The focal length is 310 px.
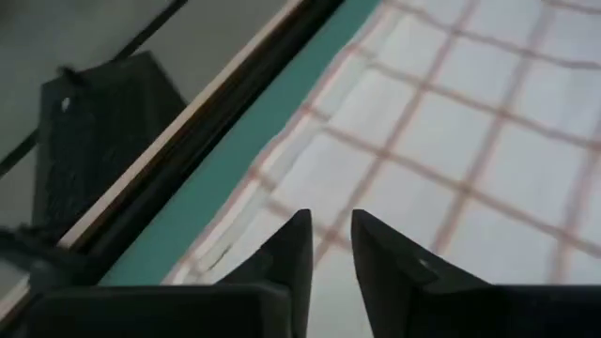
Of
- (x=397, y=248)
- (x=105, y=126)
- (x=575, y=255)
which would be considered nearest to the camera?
(x=397, y=248)

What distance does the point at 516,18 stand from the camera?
0.809 feet

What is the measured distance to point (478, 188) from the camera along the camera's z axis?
0.189 m

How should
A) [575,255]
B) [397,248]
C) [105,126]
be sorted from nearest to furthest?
[397,248]
[575,255]
[105,126]

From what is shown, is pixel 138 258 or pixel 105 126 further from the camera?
pixel 105 126

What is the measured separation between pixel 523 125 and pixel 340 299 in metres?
0.169

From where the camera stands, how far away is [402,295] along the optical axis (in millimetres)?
63

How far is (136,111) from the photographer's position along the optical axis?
0.590 metres

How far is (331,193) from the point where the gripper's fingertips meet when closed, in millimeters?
87

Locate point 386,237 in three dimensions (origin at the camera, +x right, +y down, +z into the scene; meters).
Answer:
(0.022, 0.018, 0.082)

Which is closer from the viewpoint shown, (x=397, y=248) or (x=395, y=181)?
(x=397, y=248)

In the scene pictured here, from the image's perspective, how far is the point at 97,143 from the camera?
1.855ft

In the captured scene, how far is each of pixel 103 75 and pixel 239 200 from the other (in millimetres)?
623

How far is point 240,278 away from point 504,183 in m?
0.189

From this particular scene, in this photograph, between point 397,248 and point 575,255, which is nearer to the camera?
point 397,248

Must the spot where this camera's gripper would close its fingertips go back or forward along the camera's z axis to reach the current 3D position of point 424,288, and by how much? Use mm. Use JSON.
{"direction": "back", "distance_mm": 54}

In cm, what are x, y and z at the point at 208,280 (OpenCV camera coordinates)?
(-5.7, 6.5, 18.1)

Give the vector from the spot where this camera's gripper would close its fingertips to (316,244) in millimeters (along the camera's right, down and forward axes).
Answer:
(-2, 25, 74)

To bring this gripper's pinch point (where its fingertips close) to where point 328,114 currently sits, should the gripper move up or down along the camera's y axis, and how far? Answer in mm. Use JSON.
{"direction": "up", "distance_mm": 61}

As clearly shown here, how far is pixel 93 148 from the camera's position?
56.1 cm

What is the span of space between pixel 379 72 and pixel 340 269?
149mm

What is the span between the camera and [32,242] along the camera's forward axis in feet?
0.550

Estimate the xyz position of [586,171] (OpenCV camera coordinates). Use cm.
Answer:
(17.7, 0.0, 18.8)

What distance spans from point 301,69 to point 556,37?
7.90 inches

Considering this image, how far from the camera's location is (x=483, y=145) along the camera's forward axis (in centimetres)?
20.1

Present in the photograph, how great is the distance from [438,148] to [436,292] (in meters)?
0.167

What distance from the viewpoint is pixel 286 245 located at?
0.076 meters
